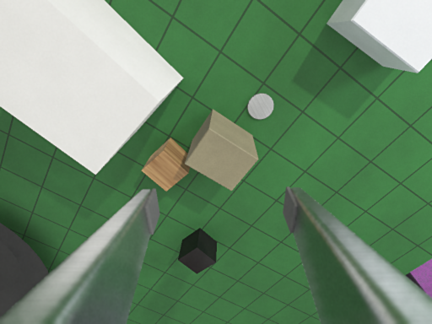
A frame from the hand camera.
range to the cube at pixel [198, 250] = 24.2 cm.
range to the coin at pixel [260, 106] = 19.7 cm.
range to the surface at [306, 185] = 23.3 cm.
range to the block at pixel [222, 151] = 16.8 cm.
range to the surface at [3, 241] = 27.7 cm.
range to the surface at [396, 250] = 26.8 cm.
